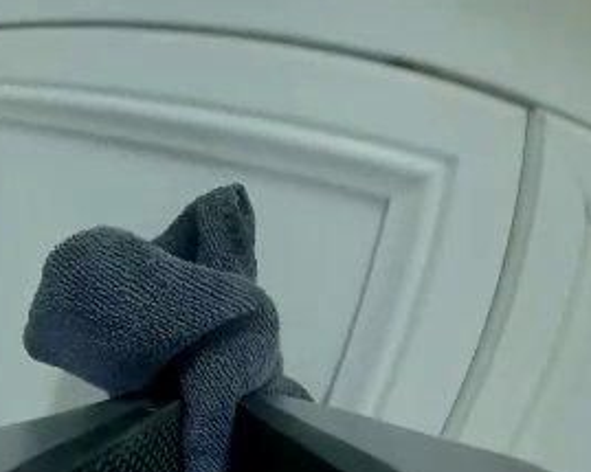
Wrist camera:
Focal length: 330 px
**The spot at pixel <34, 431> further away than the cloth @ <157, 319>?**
No

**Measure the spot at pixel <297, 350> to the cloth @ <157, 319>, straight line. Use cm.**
I get 6.3 centimeters.

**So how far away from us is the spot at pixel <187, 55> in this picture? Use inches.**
Its depth is about 4.6 inches.

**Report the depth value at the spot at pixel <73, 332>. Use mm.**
78 millimeters.

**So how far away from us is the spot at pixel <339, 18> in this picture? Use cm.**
Its depth is about 11.8 centimeters.

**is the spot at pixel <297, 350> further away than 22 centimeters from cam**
No

